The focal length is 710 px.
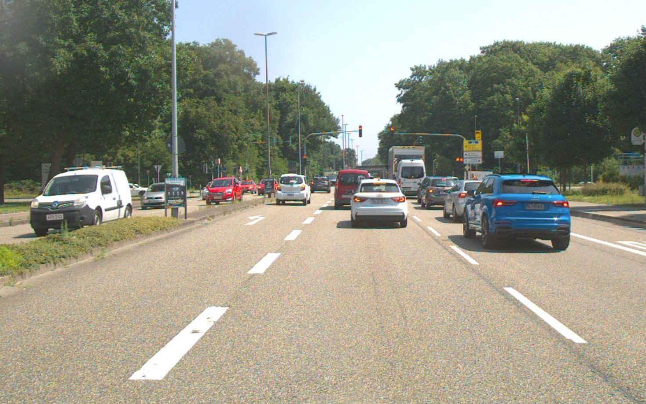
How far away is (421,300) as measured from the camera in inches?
352

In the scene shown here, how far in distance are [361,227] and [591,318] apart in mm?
13701

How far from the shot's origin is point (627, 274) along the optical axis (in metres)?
11.4

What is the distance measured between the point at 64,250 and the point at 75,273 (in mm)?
1170

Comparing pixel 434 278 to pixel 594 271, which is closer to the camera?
pixel 434 278

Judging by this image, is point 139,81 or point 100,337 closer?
point 100,337

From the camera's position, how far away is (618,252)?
578 inches

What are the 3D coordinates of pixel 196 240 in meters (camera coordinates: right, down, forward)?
(-2.98, 0.87, 17.08)

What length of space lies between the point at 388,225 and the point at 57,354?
16501 mm

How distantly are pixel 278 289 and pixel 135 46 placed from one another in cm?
3644

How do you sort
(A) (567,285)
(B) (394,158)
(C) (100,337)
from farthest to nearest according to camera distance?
(B) (394,158)
(A) (567,285)
(C) (100,337)

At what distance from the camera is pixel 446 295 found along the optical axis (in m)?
9.33

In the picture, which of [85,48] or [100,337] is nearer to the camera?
[100,337]

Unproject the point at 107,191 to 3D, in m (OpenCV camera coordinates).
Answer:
(-6.43, -0.29, 21.70)

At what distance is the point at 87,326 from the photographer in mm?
7569

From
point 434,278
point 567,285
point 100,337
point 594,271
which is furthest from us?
point 594,271

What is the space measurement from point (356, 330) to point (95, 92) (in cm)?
4042

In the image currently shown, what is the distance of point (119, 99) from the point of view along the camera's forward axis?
4474cm

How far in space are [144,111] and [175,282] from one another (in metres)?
39.7

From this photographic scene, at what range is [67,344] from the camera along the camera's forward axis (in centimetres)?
673

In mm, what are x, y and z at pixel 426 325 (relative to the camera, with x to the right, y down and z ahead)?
(1073, 1223, 7372)

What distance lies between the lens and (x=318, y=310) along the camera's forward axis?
8552 mm

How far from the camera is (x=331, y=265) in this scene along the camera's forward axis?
12.5 meters
